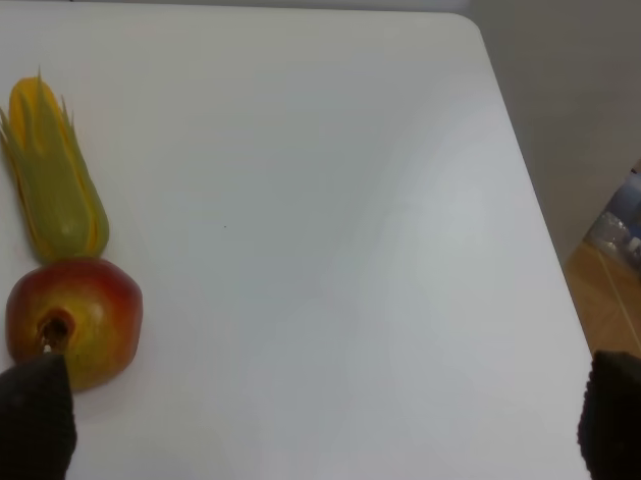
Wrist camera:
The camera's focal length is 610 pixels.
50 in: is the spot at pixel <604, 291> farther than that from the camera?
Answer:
Yes.
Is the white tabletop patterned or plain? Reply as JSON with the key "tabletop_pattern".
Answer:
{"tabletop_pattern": "plain"}
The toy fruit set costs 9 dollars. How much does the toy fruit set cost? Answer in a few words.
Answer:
9 dollars
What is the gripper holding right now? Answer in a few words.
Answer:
Nothing, it's empty.
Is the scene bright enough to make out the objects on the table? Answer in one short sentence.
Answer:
Yes, the scene is lit well enough to see the objects clearly.
